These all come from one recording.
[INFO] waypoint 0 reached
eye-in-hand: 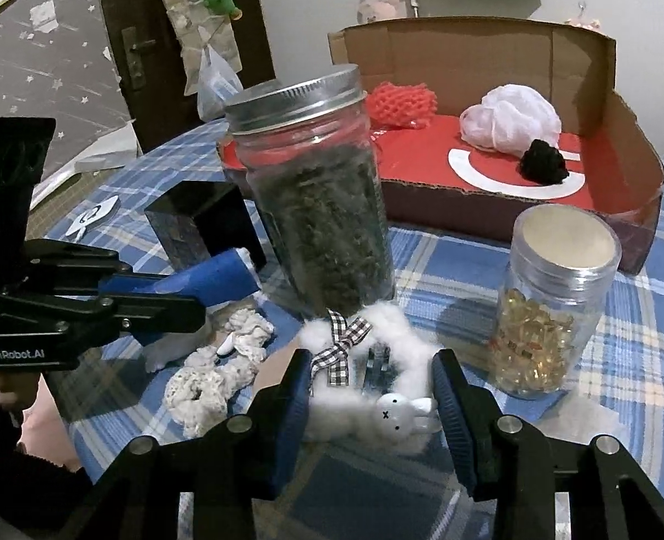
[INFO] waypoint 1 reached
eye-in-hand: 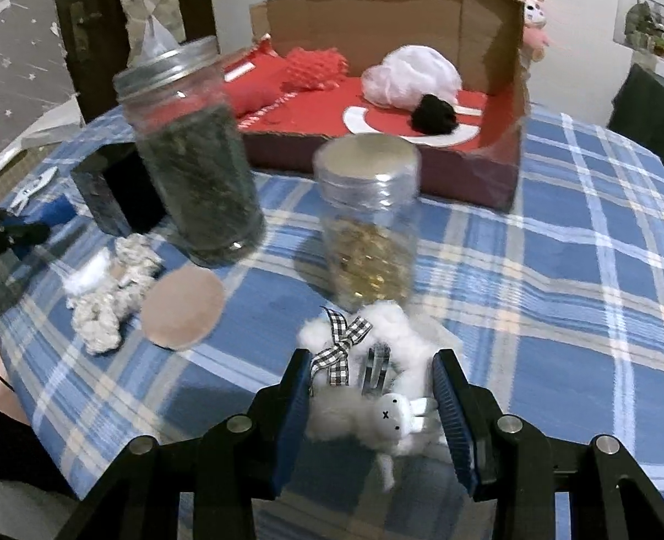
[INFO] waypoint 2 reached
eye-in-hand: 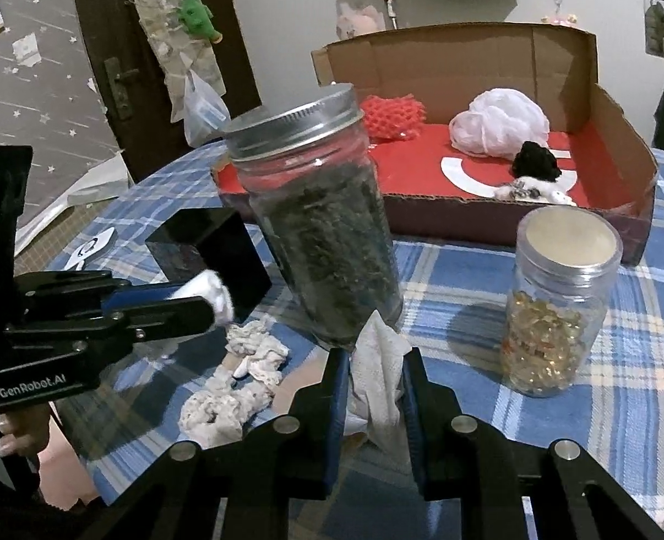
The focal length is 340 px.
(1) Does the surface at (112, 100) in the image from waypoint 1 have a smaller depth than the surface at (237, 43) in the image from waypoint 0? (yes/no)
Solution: Yes.
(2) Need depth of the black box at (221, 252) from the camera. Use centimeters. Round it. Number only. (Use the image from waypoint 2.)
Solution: 20
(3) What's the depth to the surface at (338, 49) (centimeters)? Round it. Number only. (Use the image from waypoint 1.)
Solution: 40
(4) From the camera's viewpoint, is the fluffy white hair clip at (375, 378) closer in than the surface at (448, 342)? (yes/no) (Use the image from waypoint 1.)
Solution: Yes.
